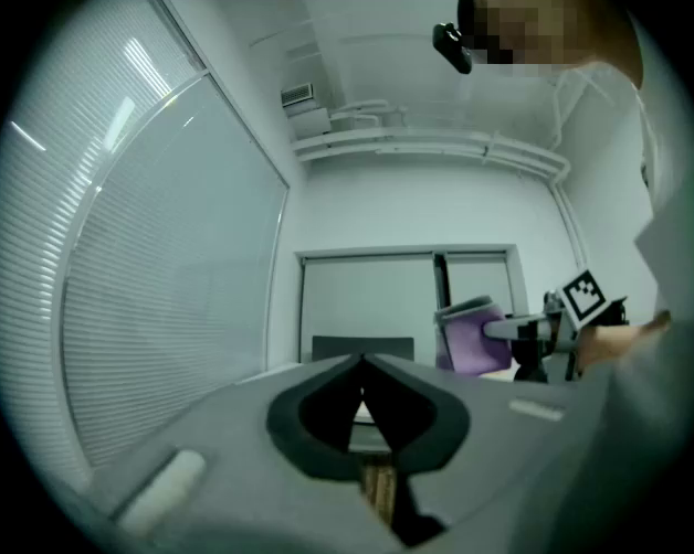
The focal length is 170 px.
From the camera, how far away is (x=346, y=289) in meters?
1.64

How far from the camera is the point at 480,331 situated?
9.39 inches

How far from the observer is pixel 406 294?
1.50m

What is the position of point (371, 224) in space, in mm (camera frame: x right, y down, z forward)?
(243, -516, 1577)

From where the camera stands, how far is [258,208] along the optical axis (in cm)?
119.0

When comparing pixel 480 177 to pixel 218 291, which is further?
pixel 480 177

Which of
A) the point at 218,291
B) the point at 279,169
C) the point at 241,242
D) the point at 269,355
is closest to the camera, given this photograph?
the point at 218,291

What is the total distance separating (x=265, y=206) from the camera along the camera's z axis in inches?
50.41

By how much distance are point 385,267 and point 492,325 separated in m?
1.41

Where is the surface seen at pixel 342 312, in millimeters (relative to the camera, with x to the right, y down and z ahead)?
(-48, 347, 1586)

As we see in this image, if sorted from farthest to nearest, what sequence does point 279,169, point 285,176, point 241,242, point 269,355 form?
point 285,176 → point 279,169 → point 269,355 → point 241,242

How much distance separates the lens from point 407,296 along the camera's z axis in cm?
149.2

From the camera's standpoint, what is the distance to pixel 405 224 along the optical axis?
4.915ft

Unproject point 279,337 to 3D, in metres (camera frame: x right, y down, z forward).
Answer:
(-0.594, 0.527, 1.361)

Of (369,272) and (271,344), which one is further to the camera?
(369,272)

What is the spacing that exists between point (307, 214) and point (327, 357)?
4.859 feet

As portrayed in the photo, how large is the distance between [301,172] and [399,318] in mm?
1974

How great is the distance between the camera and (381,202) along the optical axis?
5.318ft

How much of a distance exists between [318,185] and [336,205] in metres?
0.44

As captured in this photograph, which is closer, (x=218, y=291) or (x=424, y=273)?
(x=218, y=291)

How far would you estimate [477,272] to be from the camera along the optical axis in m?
1.42

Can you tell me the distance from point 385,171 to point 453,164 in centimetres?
86.5

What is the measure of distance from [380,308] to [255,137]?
5.940 ft
